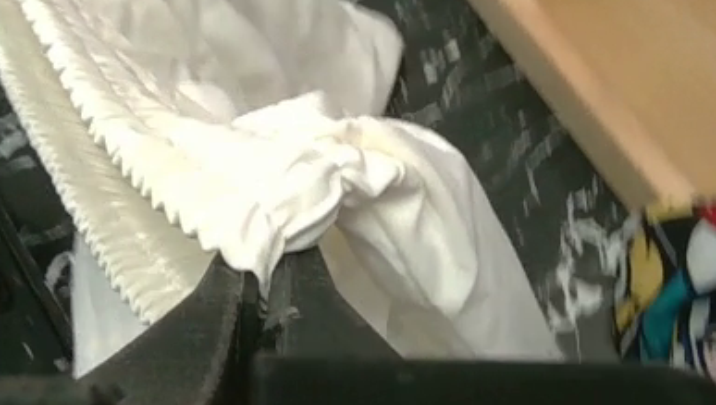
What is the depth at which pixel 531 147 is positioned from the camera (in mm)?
486

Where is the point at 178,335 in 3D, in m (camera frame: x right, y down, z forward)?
(-0.021, 0.015, 0.091)

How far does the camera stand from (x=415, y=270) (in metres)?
0.159

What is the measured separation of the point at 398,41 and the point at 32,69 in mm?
358

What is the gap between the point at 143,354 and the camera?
0.284 feet

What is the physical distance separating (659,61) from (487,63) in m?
0.102

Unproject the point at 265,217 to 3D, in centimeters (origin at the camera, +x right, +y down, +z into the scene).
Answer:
(-1.5, 0.2, 12.9)

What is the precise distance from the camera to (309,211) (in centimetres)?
13.2

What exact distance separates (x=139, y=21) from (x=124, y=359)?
152 millimetres

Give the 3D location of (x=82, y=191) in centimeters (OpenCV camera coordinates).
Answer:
(-5.9, -0.2, 16.7)

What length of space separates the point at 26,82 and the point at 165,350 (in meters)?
0.128

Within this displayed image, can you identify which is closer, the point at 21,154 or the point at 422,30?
the point at 422,30

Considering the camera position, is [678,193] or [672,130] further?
[672,130]

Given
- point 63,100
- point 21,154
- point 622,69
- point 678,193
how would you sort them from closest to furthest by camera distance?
point 63,100, point 678,193, point 622,69, point 21,154

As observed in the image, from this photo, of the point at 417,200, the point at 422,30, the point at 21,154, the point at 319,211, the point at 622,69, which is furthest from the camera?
the point at 21,154

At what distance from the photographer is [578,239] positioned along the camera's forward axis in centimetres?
45.5

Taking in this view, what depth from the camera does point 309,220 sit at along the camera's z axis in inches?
5.16

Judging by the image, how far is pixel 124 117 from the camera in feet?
0.523

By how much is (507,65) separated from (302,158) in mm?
397

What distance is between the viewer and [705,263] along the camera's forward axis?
37.5cm

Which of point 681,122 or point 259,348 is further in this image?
point 681,122

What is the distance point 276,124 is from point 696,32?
1.342ft

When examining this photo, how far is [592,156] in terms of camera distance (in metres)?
0.462
